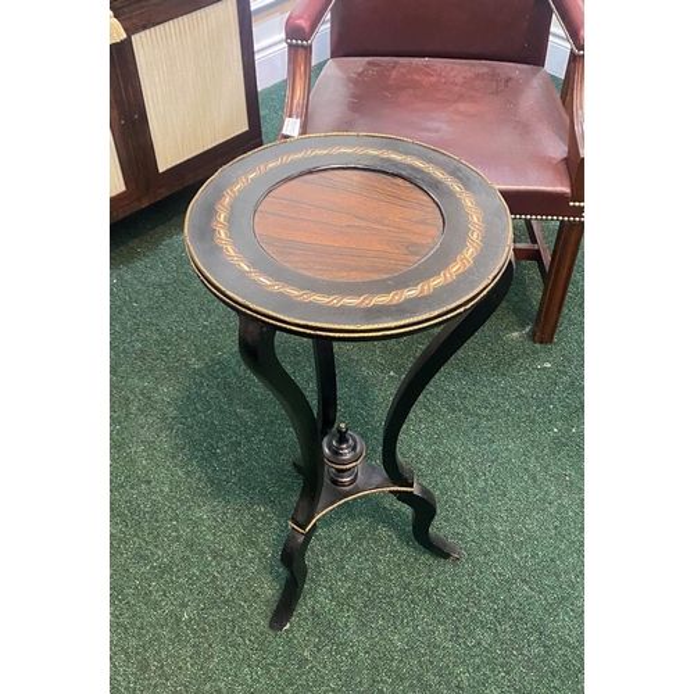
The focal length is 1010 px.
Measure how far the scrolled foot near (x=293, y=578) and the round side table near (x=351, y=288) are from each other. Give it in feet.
1.9
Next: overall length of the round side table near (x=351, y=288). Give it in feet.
2.4
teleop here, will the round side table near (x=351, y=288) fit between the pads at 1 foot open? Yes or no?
No.
